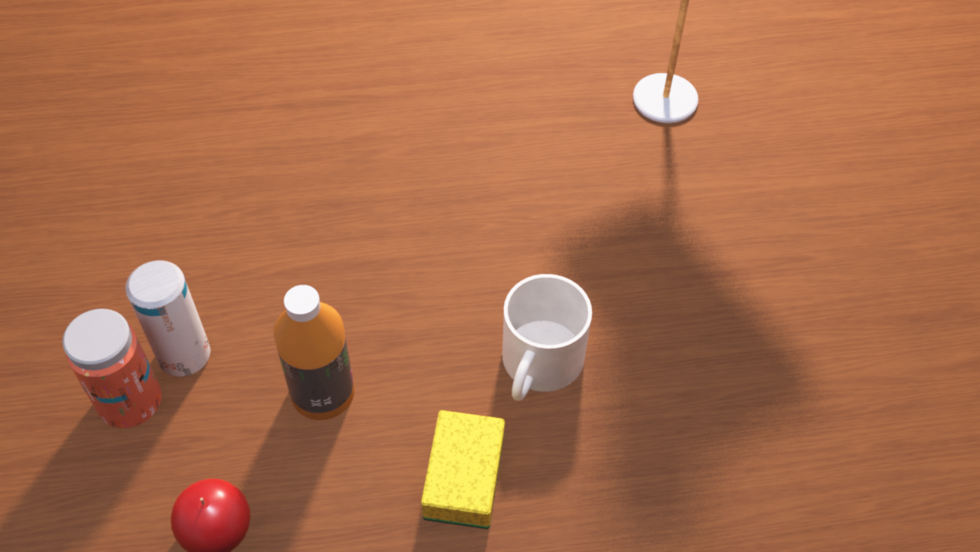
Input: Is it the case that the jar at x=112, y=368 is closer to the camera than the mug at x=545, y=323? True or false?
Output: true
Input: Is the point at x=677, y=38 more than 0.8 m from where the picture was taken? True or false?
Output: true
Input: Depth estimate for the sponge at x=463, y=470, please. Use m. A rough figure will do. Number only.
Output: 1.04
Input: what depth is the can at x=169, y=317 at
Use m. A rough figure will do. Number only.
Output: 1.04
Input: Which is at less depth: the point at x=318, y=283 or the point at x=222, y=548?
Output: point at x=222, y=548
